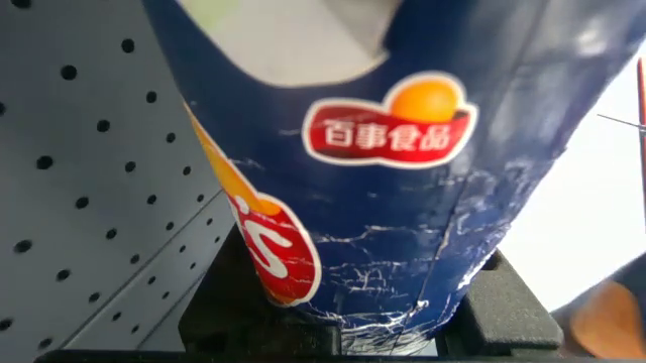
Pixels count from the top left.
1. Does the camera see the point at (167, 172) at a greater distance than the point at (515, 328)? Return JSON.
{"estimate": true}
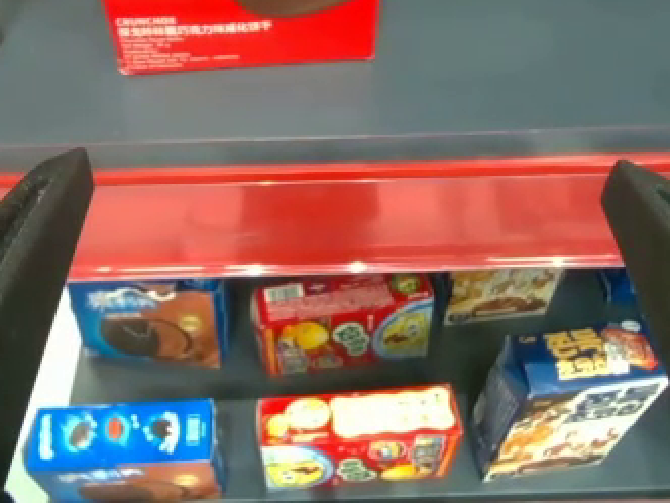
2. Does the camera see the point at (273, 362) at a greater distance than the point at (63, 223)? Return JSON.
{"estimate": true}
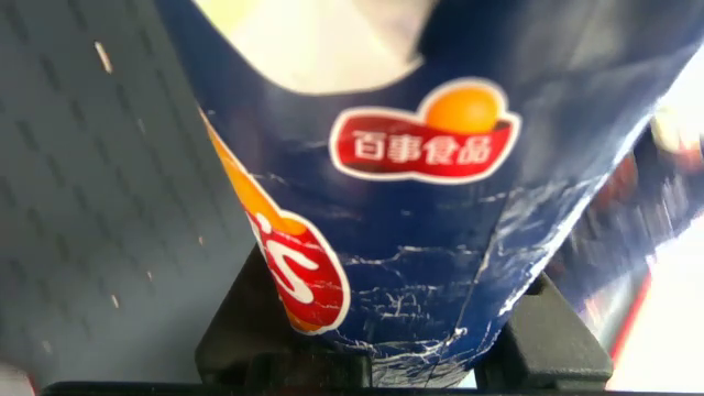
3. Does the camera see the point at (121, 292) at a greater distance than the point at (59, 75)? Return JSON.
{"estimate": true}
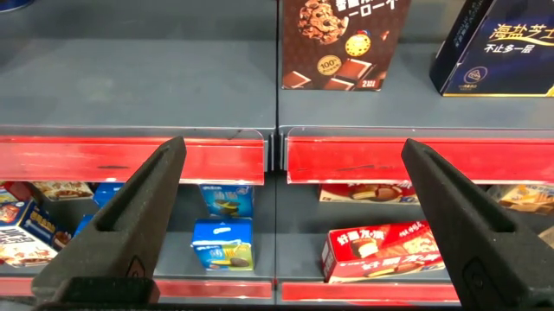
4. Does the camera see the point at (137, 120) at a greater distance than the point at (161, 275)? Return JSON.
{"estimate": false}
